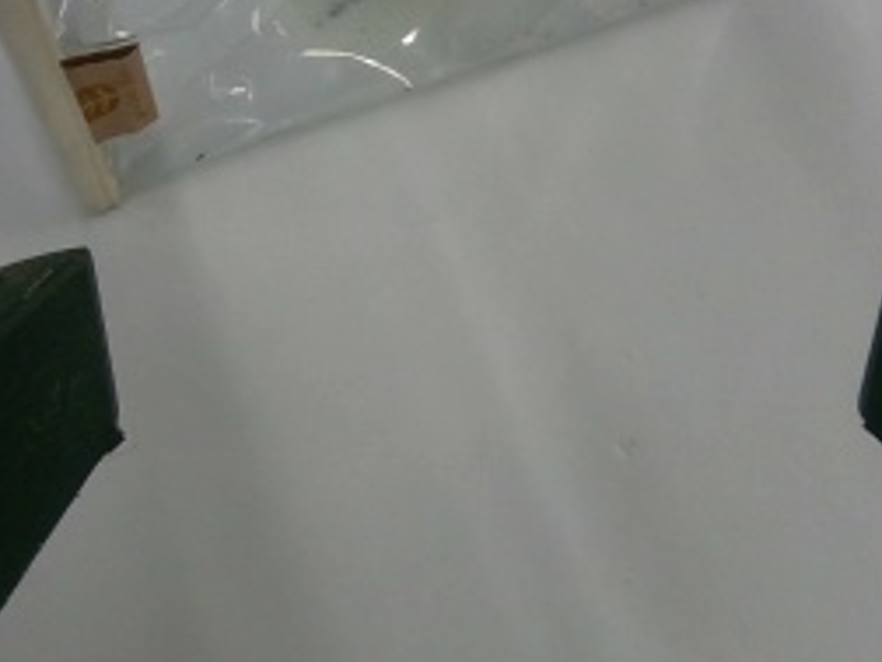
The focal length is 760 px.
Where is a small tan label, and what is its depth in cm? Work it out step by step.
Position in the image: (110, 89)
Opposite edges: (79, 102), (150, 82)
Apparent span = sqrt((150 - 79)^2 + (102 - 82)^2) = 74 px
Real span ≈ 1.6 cm
Distance = focal length * real span / apparent span = 760 * 1.6 / 74 = 16.4 cm
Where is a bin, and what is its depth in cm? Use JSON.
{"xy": [428, 26], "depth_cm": 23.2}
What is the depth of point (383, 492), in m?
0.203
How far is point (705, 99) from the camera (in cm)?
23.1
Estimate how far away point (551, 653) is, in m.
0.196
